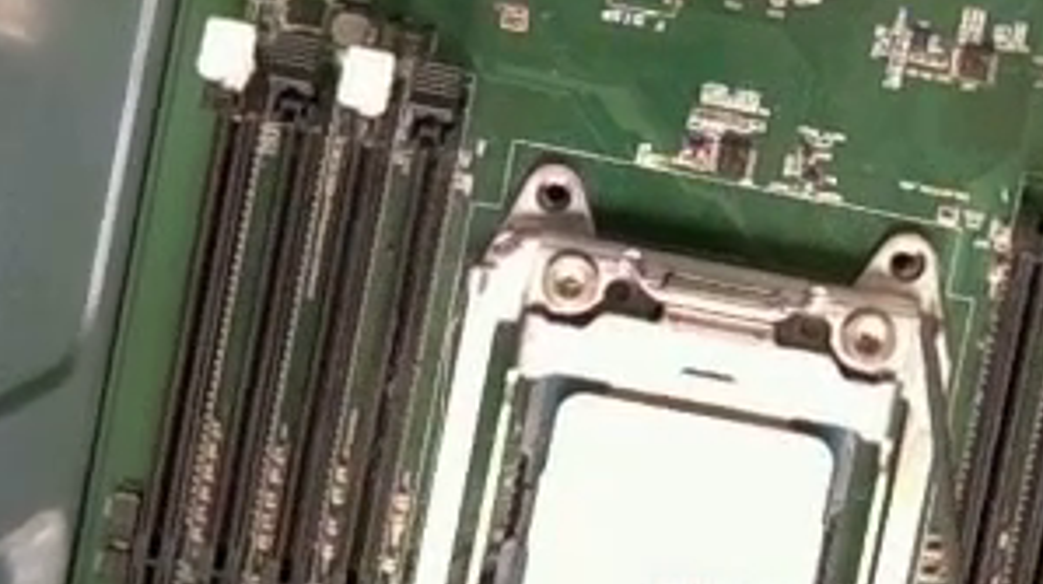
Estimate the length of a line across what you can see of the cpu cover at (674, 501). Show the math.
True size: about 8.1 cm
Endpoints: (435, 457), (941, 551)
Size in the image = sqrt((941 - 435)^2 + (551 - 457)^2) = 515 px
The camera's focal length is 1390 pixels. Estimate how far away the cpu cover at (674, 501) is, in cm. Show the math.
Depth = focal length * true size / size in the image = 1390 * 8.1 / 515 = 21.9 cm
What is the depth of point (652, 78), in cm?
21.6
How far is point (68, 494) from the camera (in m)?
0.211
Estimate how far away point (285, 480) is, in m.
0.213
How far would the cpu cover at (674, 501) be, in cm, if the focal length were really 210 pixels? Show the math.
Depth = focal length * true size / size in the image = 210 * 8.1 / 515 = 3.3 cm
